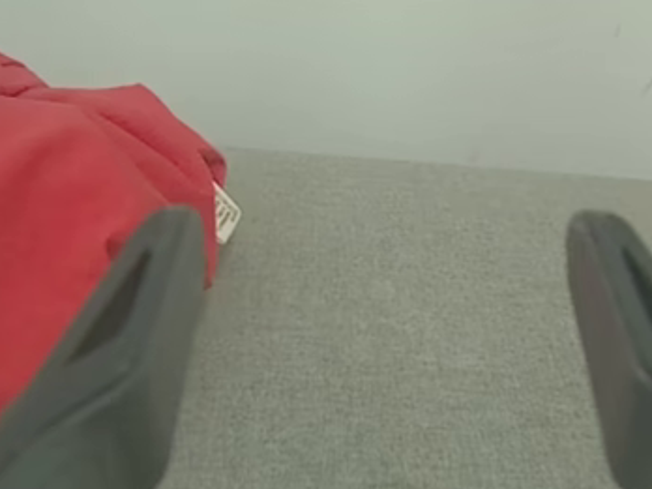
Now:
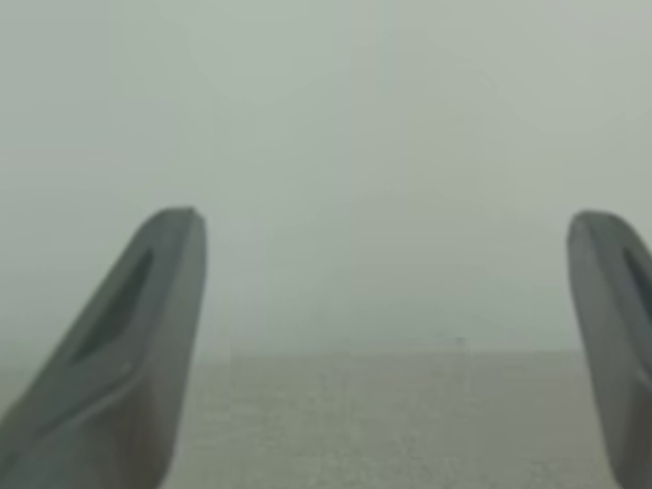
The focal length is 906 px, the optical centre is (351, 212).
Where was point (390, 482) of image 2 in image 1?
[523, 234]
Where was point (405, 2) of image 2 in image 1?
out of view
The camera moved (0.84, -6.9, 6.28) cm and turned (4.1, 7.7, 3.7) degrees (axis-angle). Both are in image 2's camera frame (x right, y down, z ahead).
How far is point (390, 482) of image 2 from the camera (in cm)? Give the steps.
In image 1: (523, 234)
Lens distortion: small
Corrected for the turn = (523, 234) rotated by (-4.1, -7.7, -3.7) degrees = (403, 291)
Disparity in y = 291 − 482 = -191 px
Pixels from centre = 291 − 212 = 79 px
Depth = (focal length × move down − pixels from centre × move ahead) / disparity = (906 × (-6.9) − 79 × 6.28) / (-191) = (-6251.4 − 496.12) / (-191) = -6747.52 / (-191) = 35.3 cm
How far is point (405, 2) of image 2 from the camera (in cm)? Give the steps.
In image 1: out of view, so can't triangulate
Estimated depth ≈ 56.3 cm
